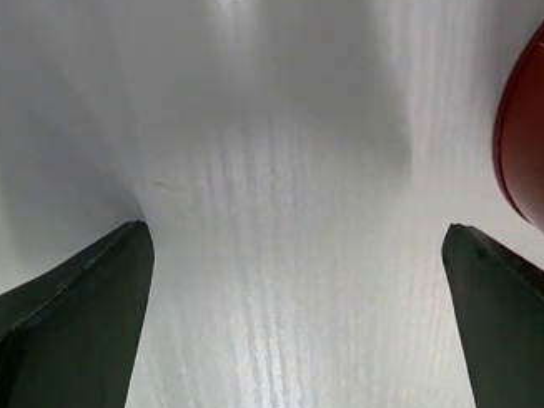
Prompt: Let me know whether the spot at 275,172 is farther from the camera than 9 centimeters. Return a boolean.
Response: true

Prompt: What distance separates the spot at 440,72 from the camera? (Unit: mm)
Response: Maybe 147 millimeters.

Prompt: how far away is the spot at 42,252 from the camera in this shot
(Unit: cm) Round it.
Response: Approximately 15 centimeters.

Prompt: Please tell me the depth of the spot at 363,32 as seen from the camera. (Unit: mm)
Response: Around 136 millimeters.

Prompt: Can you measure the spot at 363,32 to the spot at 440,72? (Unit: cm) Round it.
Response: Around 2 centimeters.

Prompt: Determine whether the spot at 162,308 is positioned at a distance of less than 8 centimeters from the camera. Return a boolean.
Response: false

